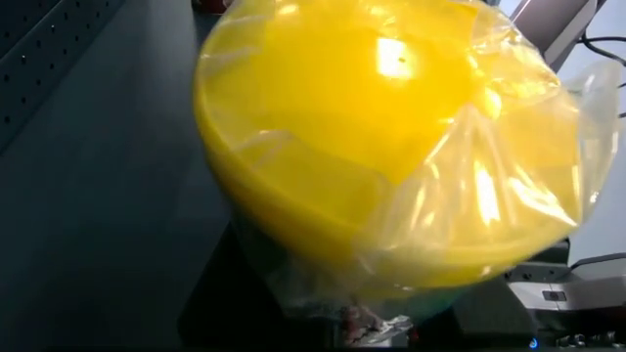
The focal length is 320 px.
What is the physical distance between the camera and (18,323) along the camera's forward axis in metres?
0.194

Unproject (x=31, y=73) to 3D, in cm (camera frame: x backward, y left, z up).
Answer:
(-28.7, 25.4, 9.9)

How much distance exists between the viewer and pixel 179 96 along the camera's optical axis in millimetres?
312

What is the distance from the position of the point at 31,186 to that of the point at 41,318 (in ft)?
0.340

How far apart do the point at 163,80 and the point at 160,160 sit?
0.345 feet

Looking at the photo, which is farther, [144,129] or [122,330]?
[144,129]

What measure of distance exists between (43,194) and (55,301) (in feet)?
0.282

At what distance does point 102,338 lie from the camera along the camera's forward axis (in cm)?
19.5

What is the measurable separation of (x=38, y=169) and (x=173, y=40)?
0.197m

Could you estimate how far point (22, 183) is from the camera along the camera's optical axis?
243mm

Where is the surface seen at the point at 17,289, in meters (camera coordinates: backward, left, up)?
(-0.203, 0.188, -0.068)

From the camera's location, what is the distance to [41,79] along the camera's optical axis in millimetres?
297

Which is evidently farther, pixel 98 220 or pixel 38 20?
pixel 38 20

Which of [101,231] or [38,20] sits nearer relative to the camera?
[101,231]

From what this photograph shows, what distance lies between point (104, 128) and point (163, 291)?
0.532ft

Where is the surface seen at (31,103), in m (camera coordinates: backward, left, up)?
(-0.288, 0.254, 0.072)

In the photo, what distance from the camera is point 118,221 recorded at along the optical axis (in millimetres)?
234

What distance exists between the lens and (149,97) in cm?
30.7

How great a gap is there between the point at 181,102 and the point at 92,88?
0.287 ft

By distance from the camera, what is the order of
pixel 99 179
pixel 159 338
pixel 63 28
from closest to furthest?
1. pixel 159 338
2. pixel 99 179
3. pixel 63 28

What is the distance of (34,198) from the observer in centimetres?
23.7

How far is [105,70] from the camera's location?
32.4 centimetres

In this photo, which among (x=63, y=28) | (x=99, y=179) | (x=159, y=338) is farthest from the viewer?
(x=63, y=28)
